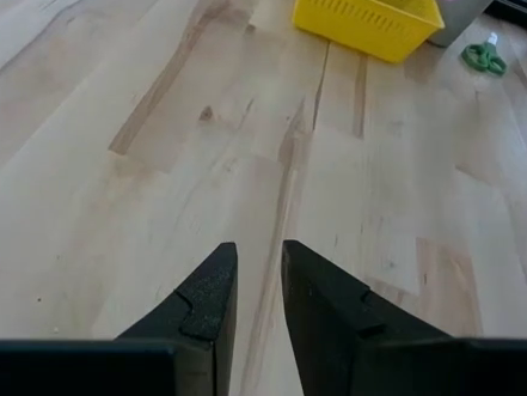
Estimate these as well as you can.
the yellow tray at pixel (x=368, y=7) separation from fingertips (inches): 13.8
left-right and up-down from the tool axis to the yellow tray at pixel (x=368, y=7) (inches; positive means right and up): [5.0, 3.7]
